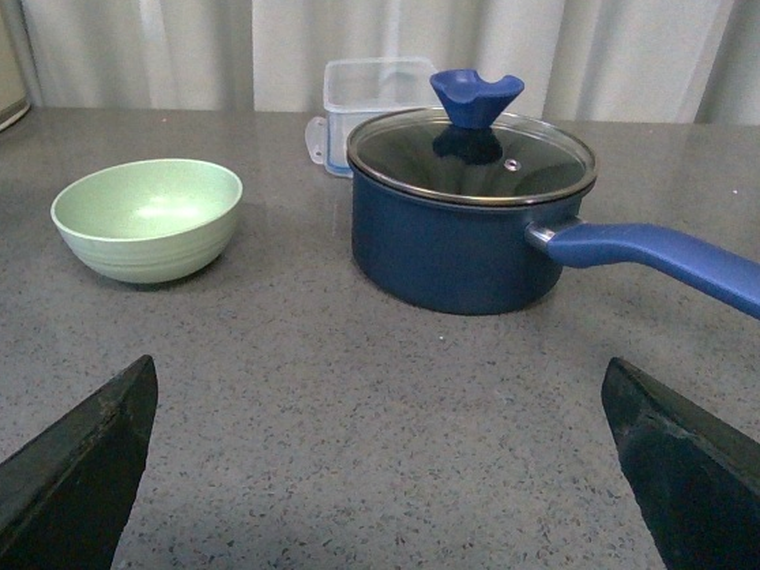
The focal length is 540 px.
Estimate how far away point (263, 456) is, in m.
0.26
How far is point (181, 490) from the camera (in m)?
0.25
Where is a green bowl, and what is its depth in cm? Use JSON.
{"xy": [153, 221], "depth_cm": 44.0}
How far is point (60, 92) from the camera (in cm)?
74.4
